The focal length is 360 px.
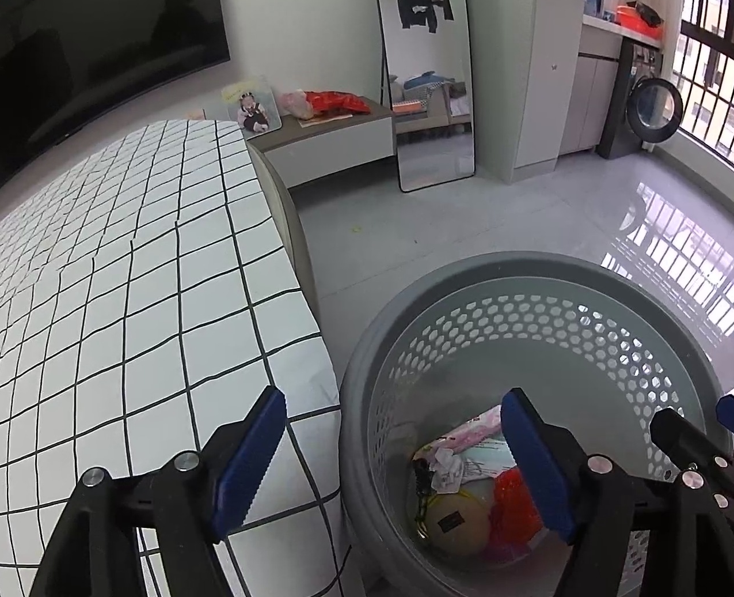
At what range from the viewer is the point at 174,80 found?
38.18 inches

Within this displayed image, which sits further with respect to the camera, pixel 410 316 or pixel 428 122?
pixel 428 122

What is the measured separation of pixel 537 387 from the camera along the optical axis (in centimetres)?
32.0

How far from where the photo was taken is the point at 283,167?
1.248m

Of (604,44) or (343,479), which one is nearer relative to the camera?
(343,479)

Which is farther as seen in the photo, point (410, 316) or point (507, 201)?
point (507, 201)

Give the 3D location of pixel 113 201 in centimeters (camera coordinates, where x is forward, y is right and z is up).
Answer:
(32.3, -29.9, 11.2)

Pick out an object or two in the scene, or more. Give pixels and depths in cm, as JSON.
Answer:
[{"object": "checked cloth", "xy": [106, 287], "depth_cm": 22.5}]

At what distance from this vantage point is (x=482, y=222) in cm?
136.3

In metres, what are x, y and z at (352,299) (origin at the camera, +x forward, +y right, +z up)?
(1.144, -0.049, -0.005)

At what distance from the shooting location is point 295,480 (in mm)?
132

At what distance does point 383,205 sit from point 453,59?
2.428ft

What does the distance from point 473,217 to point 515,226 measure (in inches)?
7.06

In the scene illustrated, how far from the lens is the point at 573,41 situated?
104.8cm

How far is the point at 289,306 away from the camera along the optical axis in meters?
0.193

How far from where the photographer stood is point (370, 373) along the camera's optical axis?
0.191 meters

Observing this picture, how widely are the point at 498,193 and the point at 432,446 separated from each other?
1.404 metres

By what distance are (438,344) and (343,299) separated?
0.884 meters
